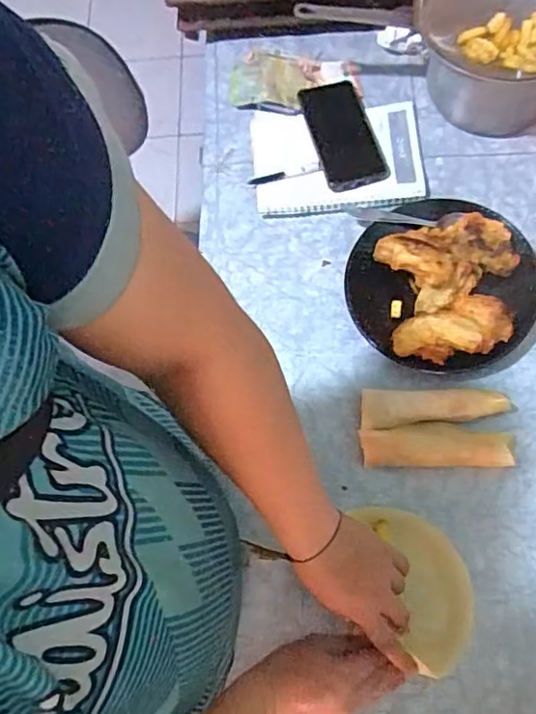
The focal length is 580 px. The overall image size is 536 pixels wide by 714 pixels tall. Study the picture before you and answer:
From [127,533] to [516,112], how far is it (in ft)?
2.148

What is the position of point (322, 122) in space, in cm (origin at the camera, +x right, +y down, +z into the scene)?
(7.8, -30.8, 80.2)

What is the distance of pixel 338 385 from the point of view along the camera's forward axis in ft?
2.167

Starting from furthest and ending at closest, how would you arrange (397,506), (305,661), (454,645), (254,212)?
(254,212) → (397,506) → (454,645) → (305,661)

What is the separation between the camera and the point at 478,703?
1.679ft

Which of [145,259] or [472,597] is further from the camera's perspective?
[472,597]

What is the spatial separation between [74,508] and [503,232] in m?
0.555

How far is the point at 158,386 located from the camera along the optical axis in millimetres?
380

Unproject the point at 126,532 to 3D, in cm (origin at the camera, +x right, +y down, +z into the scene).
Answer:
(-7.0, 9.0, 30.0)

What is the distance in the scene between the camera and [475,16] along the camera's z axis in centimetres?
73.6

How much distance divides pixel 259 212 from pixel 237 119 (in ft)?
0.483

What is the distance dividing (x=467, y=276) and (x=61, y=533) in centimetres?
51.1

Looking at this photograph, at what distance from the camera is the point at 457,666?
20.80 inches

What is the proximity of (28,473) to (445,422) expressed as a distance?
1.504 ft

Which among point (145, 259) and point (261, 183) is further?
point (261, 183)

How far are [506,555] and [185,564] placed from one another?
370 mm

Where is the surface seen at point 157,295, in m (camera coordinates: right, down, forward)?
(-0.058, -0.032, 0.335)

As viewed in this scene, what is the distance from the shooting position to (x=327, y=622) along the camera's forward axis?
1.827 ft

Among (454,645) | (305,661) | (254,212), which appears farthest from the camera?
(254,212)

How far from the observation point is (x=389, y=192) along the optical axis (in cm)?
72.8

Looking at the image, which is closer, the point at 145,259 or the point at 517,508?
the point at 145,259

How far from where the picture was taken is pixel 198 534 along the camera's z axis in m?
0.372

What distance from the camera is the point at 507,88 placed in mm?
657
